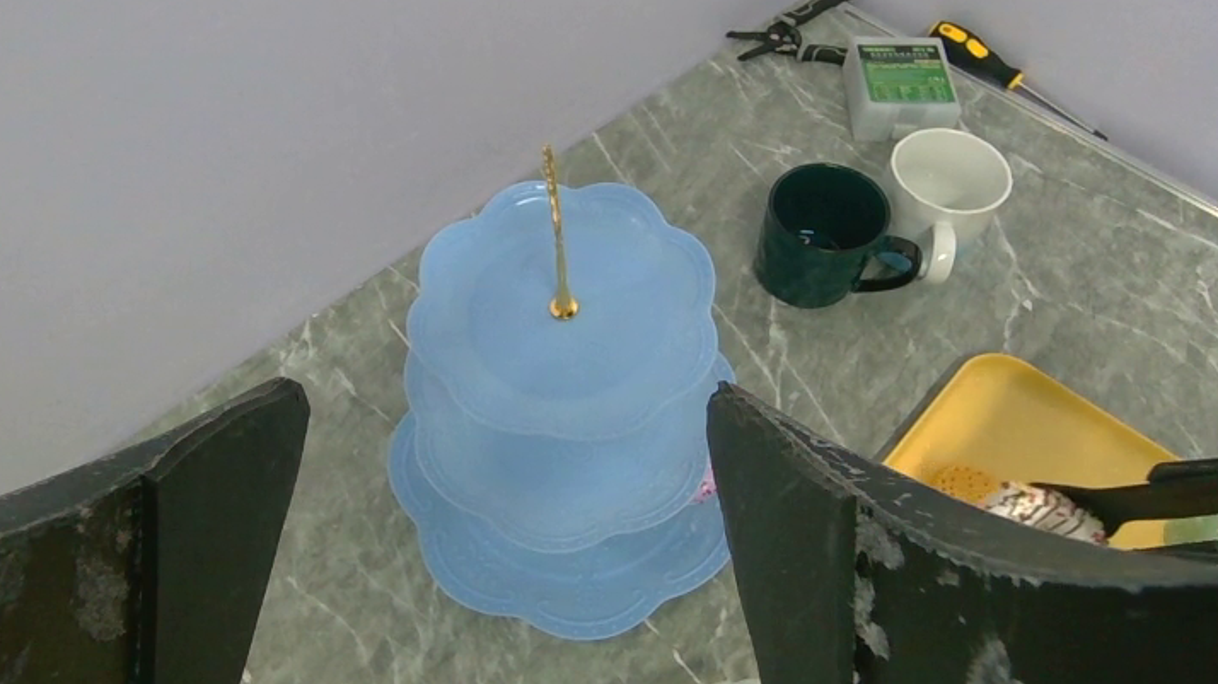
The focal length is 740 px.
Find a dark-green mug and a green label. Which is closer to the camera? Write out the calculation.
Dark-green mug: pixel (828, 207), depth ≈ 59.7 cm
Green label: pixel (903, 67), depth ≈ 69.3 cm
Comparison: 59.7 < 69.3
Closer to the camera: dark-green mug
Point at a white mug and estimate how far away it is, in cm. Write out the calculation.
Pixel: (947, 166)
Edges: (890, 160), (982, 232)
Size in pixels = √((982 - 890)² + (232 - 160)²) = 117 px
True size ≈ 8.6 cm
Depth = focal length × true size / size in pixels = 740 × 8.6 / 117 = 54.4 cm
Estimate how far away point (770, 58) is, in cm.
77.5
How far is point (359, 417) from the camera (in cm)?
58.1
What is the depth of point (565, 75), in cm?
66.2
